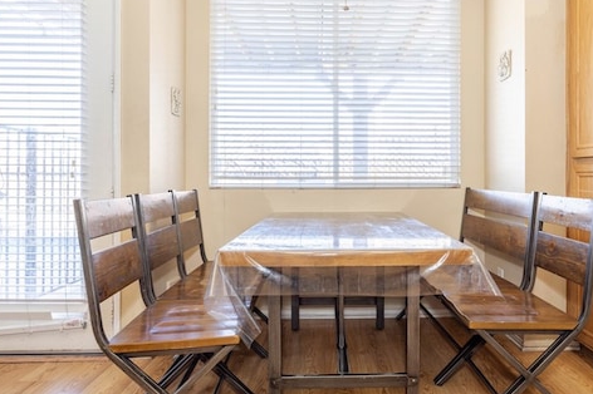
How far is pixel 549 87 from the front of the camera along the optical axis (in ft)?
7.36

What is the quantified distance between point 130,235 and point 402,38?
2239 mm

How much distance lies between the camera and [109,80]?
7.70 ft

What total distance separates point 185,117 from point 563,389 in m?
2.76

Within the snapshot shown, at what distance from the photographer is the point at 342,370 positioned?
1.76 m

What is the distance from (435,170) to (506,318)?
4.91ft

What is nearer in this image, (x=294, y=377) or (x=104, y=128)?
(x=294, y=377)

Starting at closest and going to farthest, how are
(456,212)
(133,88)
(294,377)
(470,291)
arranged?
(470,291) → (294,377) → (133,88) → (456,212)

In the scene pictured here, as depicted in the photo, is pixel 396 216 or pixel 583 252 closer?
pixel 583 252

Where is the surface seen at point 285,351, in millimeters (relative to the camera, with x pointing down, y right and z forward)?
(910, -57, 2341)

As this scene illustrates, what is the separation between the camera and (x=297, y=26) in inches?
112

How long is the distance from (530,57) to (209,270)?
2234mm

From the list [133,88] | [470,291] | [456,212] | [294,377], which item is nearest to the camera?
[470,291]

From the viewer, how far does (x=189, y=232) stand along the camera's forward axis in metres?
2.32

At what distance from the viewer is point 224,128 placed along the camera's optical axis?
288cm

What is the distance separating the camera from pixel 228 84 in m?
2.88

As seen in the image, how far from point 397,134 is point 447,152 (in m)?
0.39

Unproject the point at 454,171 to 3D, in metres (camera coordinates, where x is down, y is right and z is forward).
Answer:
(-0.19, 1.15, 2.83)

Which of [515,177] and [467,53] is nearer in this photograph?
[515,177]

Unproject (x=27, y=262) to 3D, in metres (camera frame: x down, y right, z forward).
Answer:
(0.37, -1.52, 2.37)

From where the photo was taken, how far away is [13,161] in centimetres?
237

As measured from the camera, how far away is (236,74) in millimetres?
2872

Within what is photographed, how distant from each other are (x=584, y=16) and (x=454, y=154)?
1096 mm
